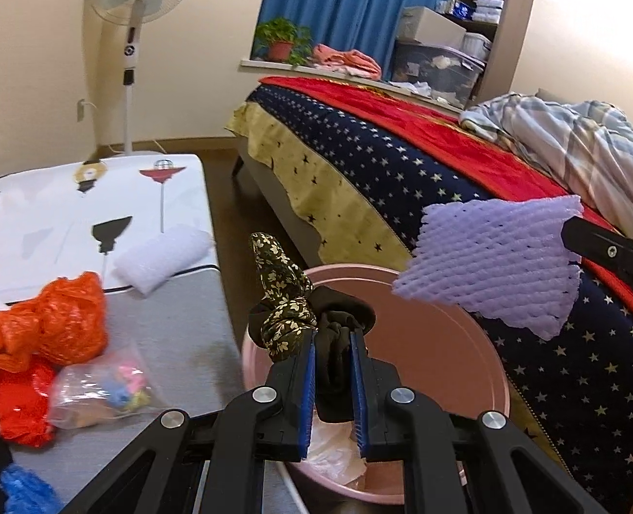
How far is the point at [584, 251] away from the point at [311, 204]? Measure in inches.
About 19.6in
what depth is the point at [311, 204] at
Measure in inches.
About 22.5in
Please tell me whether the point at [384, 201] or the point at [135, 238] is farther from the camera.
The point at [384, 201]
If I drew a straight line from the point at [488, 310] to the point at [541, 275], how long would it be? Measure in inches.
About 1.8in
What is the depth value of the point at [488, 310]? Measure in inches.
About 6.7in
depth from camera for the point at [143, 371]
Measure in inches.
About 7.1in
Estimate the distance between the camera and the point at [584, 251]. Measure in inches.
About 4.2in
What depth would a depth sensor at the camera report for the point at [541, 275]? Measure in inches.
About 5.2in
